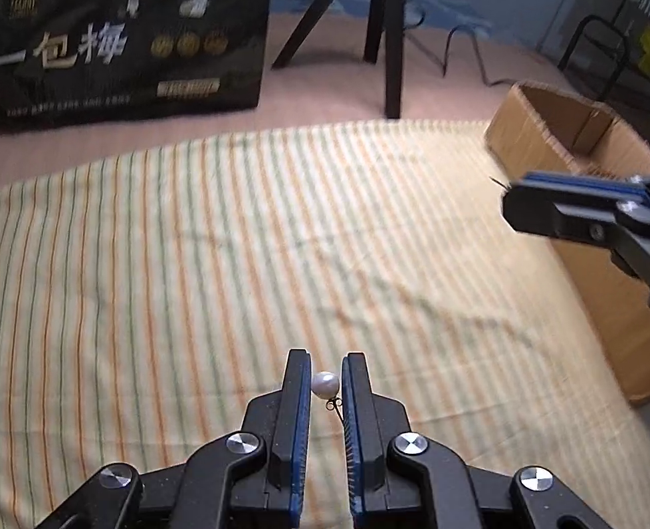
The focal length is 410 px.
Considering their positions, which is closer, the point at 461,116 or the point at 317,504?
the point at 317,504

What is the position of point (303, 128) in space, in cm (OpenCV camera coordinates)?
(-1.5, -9.8, 28.4)

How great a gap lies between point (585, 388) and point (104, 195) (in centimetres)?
31.0

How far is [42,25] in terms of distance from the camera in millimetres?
203

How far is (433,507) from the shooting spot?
0.061 metres

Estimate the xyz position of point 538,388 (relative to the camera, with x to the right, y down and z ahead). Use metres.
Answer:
(0.117, 0.068, 0.197)

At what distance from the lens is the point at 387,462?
0.077 m

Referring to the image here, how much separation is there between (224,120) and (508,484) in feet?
0.950

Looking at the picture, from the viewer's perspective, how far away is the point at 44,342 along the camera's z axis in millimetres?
158

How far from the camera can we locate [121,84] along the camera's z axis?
252 mm

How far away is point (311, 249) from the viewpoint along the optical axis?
225 millimetres

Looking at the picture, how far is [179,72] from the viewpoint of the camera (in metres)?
0.260

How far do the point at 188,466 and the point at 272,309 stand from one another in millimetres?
128

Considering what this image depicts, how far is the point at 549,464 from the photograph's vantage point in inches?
6.74

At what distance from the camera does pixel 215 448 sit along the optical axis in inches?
3.04

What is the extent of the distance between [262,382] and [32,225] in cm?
16.0

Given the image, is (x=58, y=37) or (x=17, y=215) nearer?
(x=17, y=215)

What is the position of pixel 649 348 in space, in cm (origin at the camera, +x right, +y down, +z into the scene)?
(19.1, 5.0, 18.3)

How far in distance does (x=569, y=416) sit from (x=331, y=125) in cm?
25.4

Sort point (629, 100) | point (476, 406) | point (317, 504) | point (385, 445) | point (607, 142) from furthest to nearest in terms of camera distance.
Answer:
point (629, 100) → point (607, 142) → point (476, 406) → point (317, 504) → point (385, 445)

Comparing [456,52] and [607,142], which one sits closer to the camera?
[607,142]

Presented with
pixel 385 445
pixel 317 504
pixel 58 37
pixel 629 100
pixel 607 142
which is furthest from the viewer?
pixel 629 100

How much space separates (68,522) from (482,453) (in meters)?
0.176
